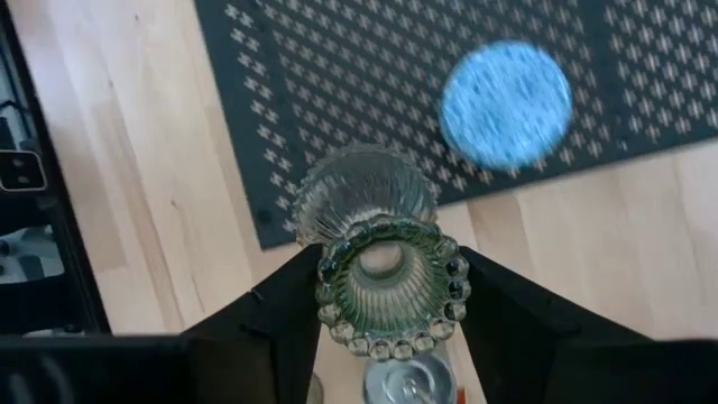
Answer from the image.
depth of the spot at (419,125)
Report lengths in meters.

0.224

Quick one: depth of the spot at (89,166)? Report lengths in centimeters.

40.1

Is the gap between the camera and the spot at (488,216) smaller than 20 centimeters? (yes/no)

No.

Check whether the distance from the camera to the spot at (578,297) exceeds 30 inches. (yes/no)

No.

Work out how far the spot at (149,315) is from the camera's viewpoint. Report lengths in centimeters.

40.8

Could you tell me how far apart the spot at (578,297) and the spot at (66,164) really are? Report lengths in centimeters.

56.2

